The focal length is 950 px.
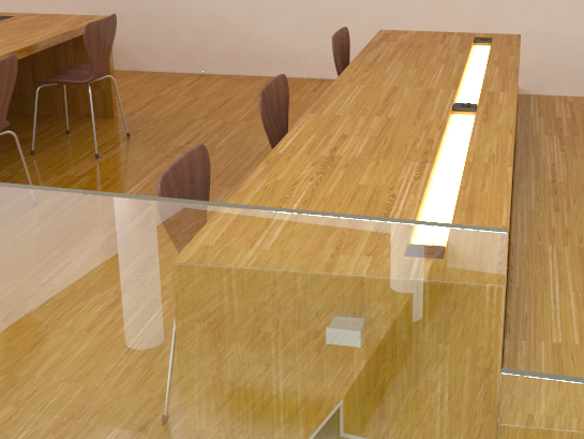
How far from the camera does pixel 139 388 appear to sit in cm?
230

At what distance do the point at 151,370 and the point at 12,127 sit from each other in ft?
12.2

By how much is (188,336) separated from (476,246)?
71cm

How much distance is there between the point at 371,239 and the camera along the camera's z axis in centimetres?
198

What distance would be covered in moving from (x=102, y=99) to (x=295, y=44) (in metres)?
1.57

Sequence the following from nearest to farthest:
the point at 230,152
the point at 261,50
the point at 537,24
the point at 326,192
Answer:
the point at 326,192, the point at 230,152, the point at 537,24, the point at 261,50

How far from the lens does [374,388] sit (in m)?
2.11

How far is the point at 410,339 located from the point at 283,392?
0.34 metres

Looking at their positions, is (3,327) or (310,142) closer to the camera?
(3,327)

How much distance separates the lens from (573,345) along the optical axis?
7.96 ft

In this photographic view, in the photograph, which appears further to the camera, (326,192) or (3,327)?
(326,192)

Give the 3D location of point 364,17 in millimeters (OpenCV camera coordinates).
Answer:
(504, -1397, 6517)

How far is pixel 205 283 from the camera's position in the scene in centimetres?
215

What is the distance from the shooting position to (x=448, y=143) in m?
3.14

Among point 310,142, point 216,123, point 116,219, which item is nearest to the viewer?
point 116,219

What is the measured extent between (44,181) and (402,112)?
203 centimetres

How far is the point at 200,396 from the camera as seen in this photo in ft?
7.42

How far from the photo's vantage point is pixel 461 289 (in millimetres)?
1959

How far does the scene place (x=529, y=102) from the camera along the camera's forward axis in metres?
4.82

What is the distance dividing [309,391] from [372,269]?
344 mm

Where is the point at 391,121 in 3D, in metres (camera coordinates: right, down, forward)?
(0.35, -0.34, 3.32)

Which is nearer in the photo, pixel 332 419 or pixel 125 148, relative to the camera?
pixel 332 419

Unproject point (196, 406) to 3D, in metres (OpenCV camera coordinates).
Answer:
(-0.22, 0.43, 2.27)
